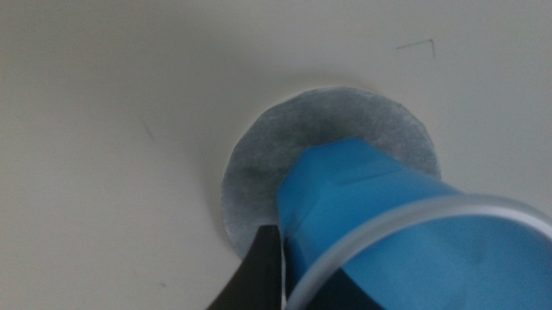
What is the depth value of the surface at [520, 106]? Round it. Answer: It's roughly 7 inches from the lens.
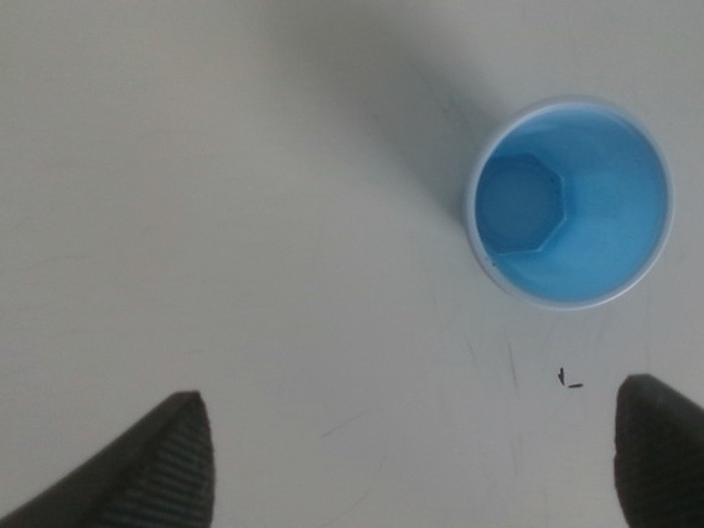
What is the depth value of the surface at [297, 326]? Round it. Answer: It's roughly 12 inches from the lens.
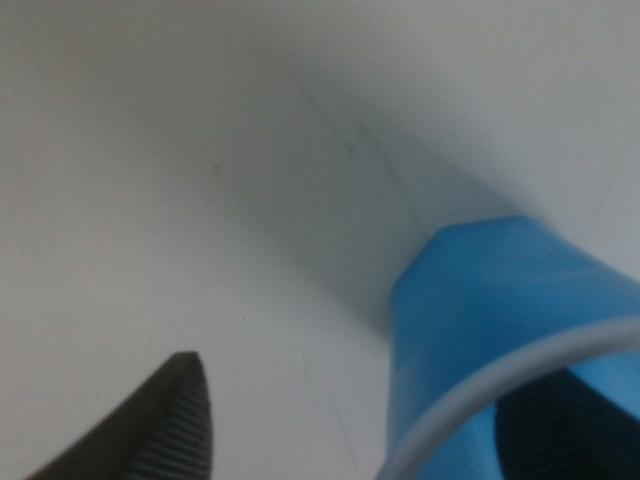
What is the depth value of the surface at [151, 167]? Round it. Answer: It's roughly 6 inches from the lens.
